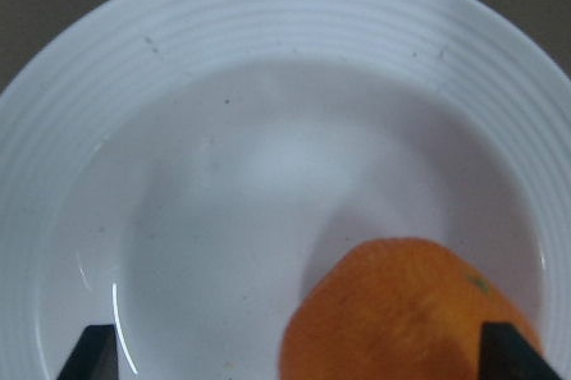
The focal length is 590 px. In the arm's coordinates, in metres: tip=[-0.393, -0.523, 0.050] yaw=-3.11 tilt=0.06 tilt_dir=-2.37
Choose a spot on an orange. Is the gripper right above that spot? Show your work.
Orange: at (380, 347)
Where the gripper would land: (275, 275)
Error right in the picture ~ 0.025 m
Error up in the picture ~ -0.005 m
Picture right, in the arm's axes = (cos(yaw), sin(yaw)) = (cos(-3.11), sin(-3.11)) = (-1.000, -0.032)
Picture up, in the arm's axes = (-sin(yaw), cos(yaw)) = (0.032, -1.000)
Move = error right * picture right + error up * picture up = 0.025 * (-1.000, -0.032) + (-0.005) * (0.032, -1.000) = (-0.025, 0.004) m
Target = tip + move = (-0.393, -0.523) + (-0.025, 0.004) = (-0.418, -0.519) m
Distance to move = sqrt((-0.025)**2 + 0.004**2) = 0.025 m
Lined up (within 0.02 m)? 0.025 >= 0.02, so no
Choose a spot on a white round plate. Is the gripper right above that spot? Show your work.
White round plate: at (256, 114)
Where the gripper would land: (275, 275)
Error right in the picture ~ -0.006 m
Error up in the picture ~ 0.058 m
Picture right, in the arm's axes = (cos(yaw), sin(yaw)) = (cos(-3.11), sin(-3.11)) = (-1.000, -0.032)
Picture up, in the arm's axes = (-sin(yaw), cos(yaw)) = (0.032, -1.000)
Move = error right * picture right + error up * picture up = -0.006 * (-1.000, -0.032) + 0.058 * (0.032, -1.000) = (0.008, -0.058) m
Target = tip + move = (-0.393, -0.523) + (0.008, -0.058) = (-0.385, -0.581) m
Distance to move = sqrt(0.008**2 + (-0.058)**2) = 0.059 m
Lined up (within 0.02 m)? 0.059 >= 0.02, so no
